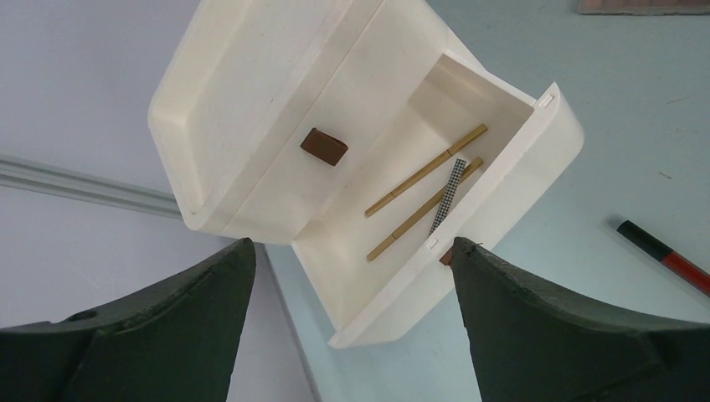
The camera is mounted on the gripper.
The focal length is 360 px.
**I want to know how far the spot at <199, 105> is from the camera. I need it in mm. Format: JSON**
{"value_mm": 404}

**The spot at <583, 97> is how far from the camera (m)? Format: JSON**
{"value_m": 0.356}

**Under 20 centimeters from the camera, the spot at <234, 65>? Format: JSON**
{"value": false}

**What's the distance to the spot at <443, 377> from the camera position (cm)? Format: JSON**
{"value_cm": 39.0}

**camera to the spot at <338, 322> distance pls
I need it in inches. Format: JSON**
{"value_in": 12.5}

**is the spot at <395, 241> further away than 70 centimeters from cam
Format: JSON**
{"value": false}

